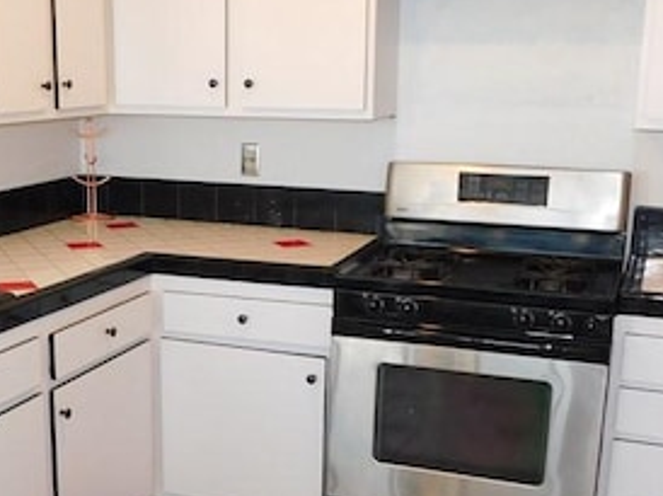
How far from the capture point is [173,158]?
3.88 m

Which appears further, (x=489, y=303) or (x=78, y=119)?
(x=78, y=119)

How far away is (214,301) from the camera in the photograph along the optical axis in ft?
10.6

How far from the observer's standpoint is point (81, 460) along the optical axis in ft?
9.55

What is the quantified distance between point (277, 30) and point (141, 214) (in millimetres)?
962

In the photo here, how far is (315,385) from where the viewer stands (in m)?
3.15

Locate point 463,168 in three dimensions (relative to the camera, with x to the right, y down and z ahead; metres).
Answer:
(0.42, -0.26, 3.48)

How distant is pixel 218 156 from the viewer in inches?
151

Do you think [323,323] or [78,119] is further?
[78,119]

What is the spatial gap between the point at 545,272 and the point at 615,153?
51 centimetres

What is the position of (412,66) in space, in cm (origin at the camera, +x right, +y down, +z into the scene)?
(26, -60, 358)

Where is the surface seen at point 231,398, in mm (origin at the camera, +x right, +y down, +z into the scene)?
(-322, 480, 3256)

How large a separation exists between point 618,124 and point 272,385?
4.49 ft

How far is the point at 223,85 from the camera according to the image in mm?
3470

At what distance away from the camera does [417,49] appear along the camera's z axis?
3.57 m

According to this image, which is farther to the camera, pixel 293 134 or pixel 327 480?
pixel 293 134

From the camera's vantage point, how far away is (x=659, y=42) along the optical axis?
120 inches

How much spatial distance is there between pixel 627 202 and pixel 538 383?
0.75 metres

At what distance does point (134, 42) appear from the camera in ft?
11.6

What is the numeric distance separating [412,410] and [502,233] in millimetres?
741

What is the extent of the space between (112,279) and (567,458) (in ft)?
4.59
